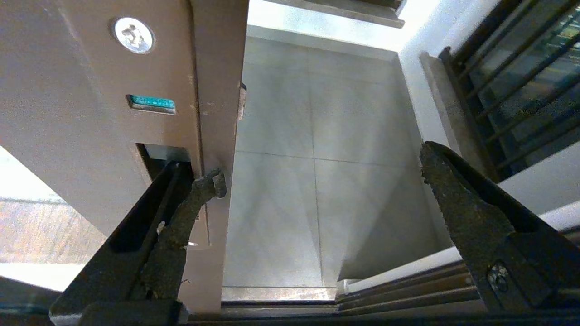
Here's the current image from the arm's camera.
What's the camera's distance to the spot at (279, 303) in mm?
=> Somewhere near 1084 mm.
